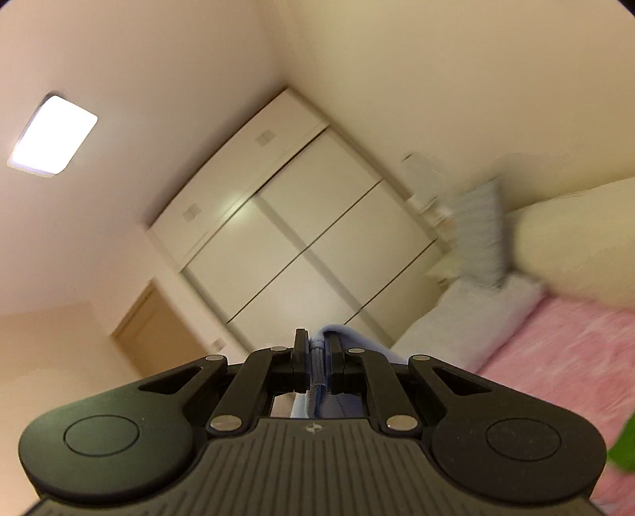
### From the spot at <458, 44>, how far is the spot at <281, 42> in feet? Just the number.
5.0

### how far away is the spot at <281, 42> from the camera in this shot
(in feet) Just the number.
5.3

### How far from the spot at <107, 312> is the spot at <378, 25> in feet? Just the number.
11.1

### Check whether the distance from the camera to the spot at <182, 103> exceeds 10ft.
no

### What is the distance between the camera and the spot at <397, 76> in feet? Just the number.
3.4

